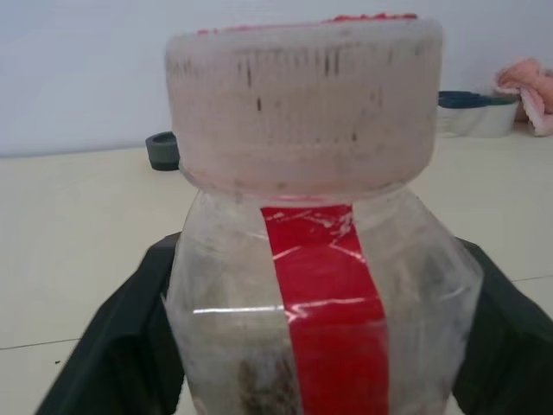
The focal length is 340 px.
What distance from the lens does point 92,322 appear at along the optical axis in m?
0.063

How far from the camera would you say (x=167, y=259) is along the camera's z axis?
71 millimetres

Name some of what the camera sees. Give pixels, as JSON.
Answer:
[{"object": "red cap", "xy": [301, 96]}]

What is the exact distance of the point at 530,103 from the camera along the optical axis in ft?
1.464

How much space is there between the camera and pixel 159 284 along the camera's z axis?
2.61 inches

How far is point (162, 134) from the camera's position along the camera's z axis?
0.451 metres

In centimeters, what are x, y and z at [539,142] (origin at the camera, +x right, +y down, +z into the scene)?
(34.0, -8.7, 43.5)

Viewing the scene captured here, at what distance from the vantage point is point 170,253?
0.238 feet

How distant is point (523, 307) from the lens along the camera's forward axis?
64 mm

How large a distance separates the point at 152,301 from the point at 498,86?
1.871 ft

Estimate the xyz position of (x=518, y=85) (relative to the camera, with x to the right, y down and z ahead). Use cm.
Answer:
(32.9, -17.0, 45.8)

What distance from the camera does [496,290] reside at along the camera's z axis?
0.067m
